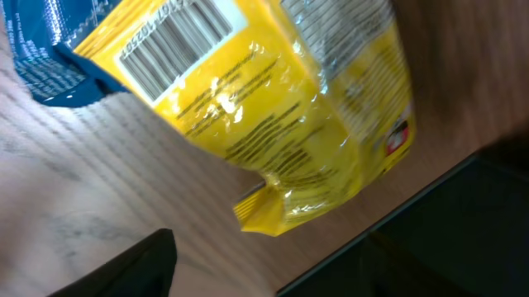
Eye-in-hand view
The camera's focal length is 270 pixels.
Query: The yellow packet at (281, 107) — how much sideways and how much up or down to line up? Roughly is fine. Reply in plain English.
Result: 6 mm right and 45 mm up to line up with the yellow packet at (281, 107).
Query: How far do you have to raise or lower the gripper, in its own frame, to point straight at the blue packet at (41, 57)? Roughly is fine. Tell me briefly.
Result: Shift 60 mm up.
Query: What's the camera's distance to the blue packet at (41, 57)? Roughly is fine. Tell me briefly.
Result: Roughly 91 mm from the viewpoint.
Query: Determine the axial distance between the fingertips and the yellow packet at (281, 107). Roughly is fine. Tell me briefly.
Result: The yellow packet at (281, 107): 15 mm.
